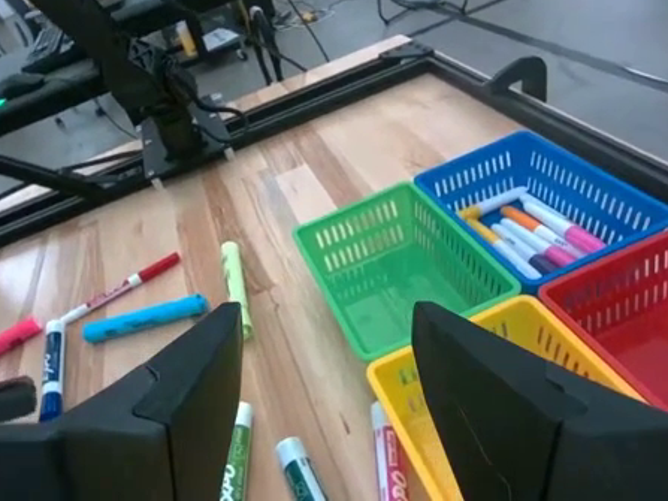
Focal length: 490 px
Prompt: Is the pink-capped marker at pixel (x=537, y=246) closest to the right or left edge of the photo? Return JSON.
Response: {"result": "right"}

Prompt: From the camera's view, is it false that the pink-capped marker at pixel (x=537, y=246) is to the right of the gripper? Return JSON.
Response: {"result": "no"}

